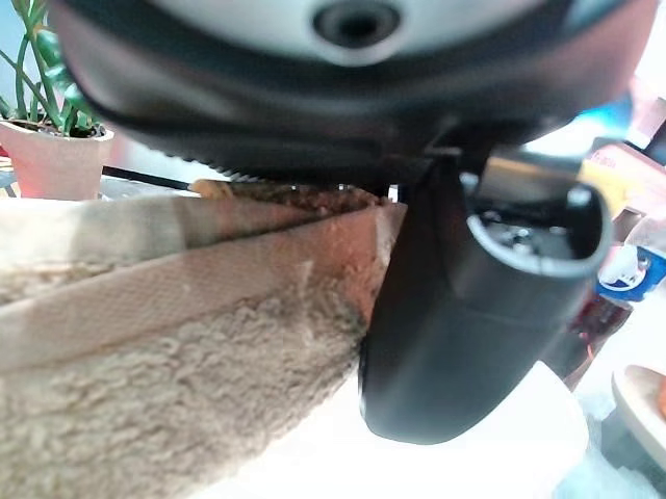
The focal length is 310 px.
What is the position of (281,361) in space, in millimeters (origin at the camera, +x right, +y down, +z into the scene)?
(-16, 24, 76)

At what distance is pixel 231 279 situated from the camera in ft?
0.23

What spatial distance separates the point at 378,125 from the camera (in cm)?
5.6

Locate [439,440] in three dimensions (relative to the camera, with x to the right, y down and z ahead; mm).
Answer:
(21, 41, 74)

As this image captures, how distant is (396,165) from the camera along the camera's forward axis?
68 millimetres

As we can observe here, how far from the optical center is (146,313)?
64 mm

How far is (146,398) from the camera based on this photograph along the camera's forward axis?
64 millimetres

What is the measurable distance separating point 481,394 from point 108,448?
0.07m

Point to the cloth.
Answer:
[157,355]

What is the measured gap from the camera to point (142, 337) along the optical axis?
6.5 centimetres

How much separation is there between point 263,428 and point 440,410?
0.04 m

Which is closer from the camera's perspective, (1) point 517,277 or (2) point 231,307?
(1) point 517,277

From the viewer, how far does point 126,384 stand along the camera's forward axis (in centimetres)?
6.3

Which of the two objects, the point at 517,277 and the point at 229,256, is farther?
the point at 229,256

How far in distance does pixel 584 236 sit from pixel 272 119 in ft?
0.18

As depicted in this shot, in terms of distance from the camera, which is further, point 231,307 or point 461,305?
point 231,307

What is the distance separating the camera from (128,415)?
0.06m
